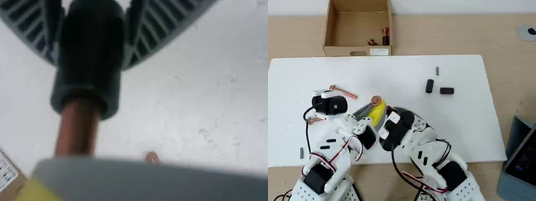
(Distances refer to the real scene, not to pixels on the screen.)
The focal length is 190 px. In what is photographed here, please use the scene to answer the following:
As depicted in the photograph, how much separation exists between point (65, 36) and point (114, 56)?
0.03 metres

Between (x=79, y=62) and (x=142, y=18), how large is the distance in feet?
0.12

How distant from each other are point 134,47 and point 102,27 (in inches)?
0.77

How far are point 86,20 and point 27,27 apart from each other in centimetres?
2.9

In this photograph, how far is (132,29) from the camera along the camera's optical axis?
0.10m

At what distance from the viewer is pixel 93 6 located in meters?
0.10

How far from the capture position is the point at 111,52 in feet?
0.33

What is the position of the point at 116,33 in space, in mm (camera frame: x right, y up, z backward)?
(-8, 35, -106)

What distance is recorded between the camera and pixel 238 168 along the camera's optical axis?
0.24 m

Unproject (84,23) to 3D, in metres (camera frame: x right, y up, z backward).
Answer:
(-0.024, 0.038, -0.099)

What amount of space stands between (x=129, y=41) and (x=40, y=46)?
1.91 inches

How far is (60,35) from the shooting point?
0.10m

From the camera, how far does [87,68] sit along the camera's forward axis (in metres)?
0.09

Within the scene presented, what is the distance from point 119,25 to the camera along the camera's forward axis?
108 mm

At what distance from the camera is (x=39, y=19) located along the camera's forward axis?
0.09 meters

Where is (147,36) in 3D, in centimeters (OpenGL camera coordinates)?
(0.8, 3.1, -9.6)

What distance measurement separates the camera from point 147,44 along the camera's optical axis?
0.325 ft
